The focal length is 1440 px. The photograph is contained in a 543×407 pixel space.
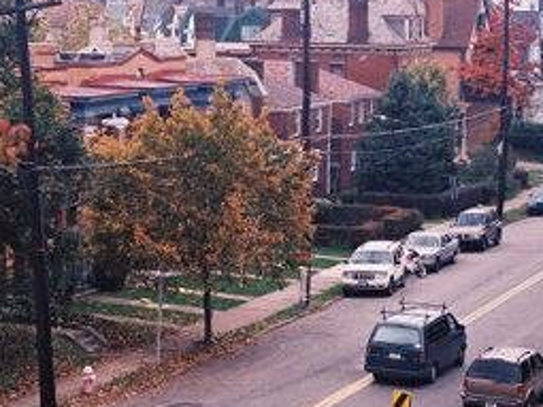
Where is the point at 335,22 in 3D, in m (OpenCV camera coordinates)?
(3.43, -9.69, 76.88)

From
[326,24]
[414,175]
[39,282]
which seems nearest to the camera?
[39,282]

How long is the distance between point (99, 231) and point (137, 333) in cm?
380

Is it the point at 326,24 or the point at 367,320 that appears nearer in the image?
the point at 367,320

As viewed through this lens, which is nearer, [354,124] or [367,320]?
[367,320]

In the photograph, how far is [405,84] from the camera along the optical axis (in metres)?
63.1

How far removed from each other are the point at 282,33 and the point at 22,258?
136ft

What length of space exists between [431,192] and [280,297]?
1869 centimetres

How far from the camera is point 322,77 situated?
68.5 meters

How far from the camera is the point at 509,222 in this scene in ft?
204

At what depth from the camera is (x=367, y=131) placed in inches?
2588

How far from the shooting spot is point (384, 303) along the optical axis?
45.4 m

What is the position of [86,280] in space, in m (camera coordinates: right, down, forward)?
(-5.93, 2.45, 46.12)

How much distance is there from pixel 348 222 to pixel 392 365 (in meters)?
24.4

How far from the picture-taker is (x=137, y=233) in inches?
1475

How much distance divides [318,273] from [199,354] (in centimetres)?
1306

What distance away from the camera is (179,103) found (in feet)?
129

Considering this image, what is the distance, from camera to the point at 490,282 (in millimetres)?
47979

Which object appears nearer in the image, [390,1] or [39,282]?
[39,282]

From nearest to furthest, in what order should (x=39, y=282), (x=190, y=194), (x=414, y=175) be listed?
(x=39, y=282) → (x=190, y=194) → (x=414, y=175)

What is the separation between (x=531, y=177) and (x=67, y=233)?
40591mm

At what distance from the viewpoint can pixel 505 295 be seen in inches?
1797

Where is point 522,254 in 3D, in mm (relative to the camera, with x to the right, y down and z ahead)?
(9198, 1856, 53303)
